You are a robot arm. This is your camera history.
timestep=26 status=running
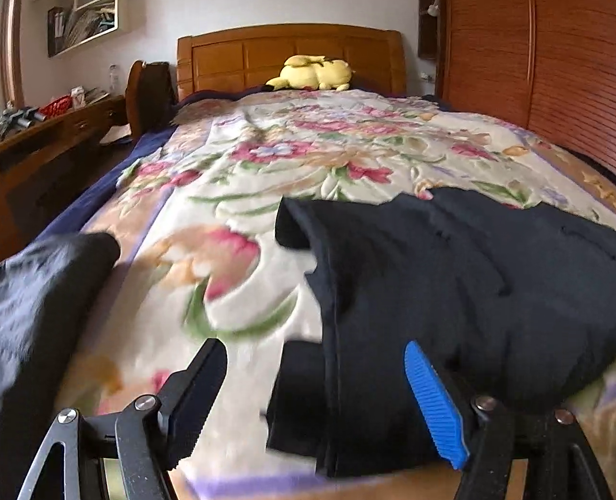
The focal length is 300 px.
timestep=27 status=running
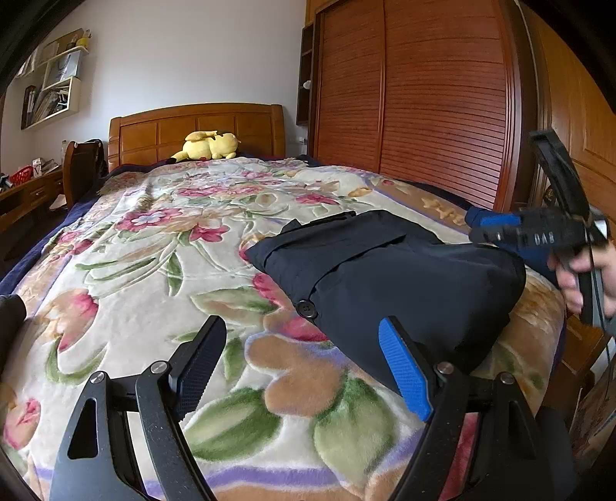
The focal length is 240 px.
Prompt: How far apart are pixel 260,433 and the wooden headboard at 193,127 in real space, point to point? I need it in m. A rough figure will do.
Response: 1.80 meters

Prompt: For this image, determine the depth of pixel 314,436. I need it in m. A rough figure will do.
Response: 0.14 meters

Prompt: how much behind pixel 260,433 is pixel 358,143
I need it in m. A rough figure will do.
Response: 1.04 meters

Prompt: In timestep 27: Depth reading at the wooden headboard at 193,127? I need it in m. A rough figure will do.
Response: 1.38 meters

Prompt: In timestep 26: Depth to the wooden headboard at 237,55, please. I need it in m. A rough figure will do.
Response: 1.40 meters

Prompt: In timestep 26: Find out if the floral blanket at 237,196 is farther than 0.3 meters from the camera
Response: yes

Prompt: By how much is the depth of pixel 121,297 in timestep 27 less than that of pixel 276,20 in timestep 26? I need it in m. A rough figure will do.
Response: 1.13 meters

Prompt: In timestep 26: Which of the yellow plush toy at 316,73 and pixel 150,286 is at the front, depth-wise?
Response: pixel 150,286

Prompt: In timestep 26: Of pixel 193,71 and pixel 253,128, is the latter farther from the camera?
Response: no

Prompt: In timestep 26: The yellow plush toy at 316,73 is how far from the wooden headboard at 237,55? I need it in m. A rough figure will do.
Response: 0.52 meters

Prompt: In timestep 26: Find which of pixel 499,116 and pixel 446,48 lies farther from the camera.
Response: pixel 446,48

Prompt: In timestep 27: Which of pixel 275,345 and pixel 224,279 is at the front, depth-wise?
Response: pixel 275,345

